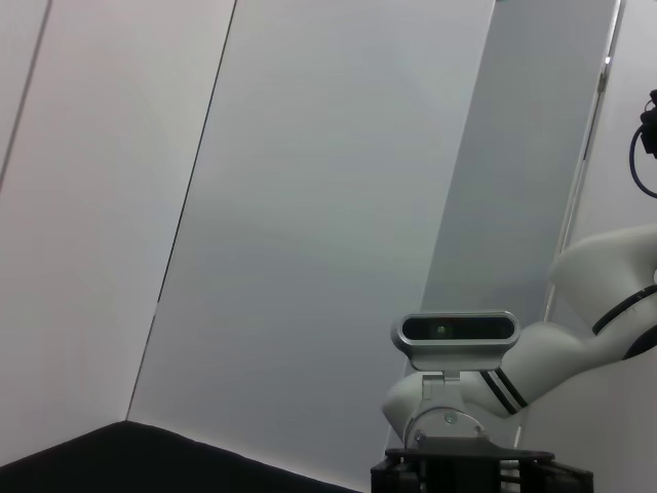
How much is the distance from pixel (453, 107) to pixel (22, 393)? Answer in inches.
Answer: 25.7in
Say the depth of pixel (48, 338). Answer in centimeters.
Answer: 70.8cm
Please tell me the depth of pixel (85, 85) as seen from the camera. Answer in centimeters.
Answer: 66.7cm
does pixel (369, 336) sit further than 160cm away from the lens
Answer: No
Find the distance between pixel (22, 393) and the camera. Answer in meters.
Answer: 0.687m
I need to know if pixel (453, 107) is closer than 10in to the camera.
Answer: No
